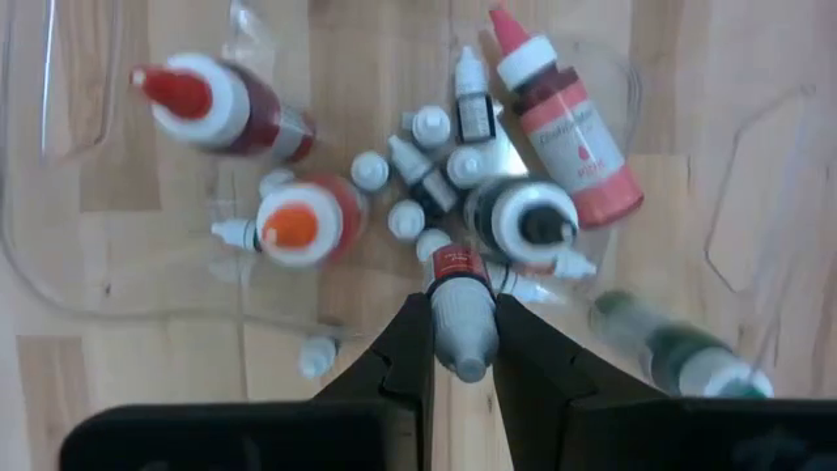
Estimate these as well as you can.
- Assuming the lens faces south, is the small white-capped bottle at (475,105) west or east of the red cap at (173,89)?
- West.
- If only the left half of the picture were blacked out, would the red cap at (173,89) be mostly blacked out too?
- Yes.
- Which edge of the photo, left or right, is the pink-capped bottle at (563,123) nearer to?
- Right.
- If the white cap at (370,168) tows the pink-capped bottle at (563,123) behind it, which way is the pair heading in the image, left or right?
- Left.
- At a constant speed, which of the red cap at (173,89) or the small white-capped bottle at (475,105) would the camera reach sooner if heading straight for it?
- The red cap.
